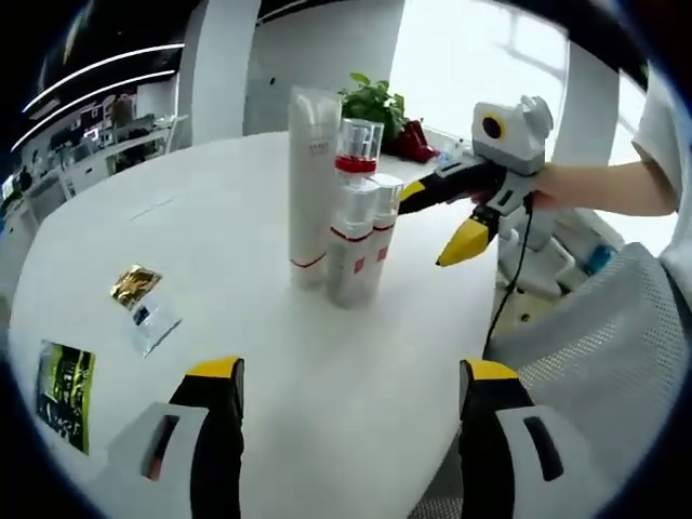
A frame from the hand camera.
The camera's distance to the spot at pixel [395, 251] is greater than its distance to the spot at pixel [399, 184] by fourteen centimetres.
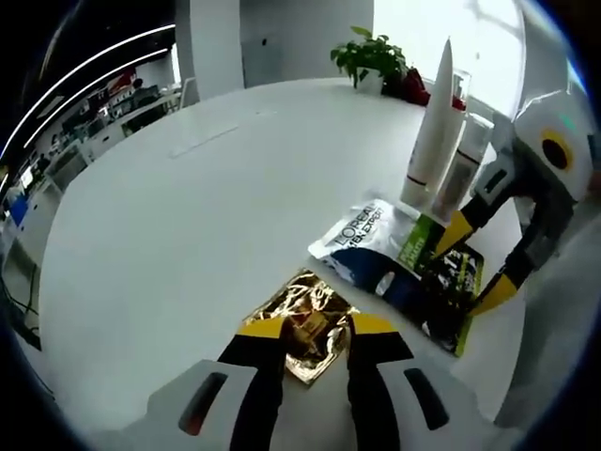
The camera's distance to the spot at pixel [410, 124] is greater than its distance to the spot at pixel [282, 198] by twenty-two centimetres.
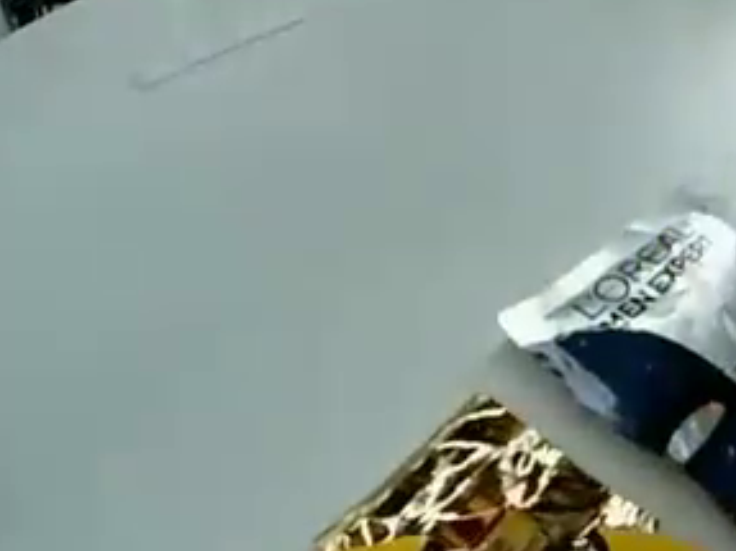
The camera's distance to the spot at pixel [147, 180] is greater than its distance to the spot at pixel [142, 470] by eleven centimetres.
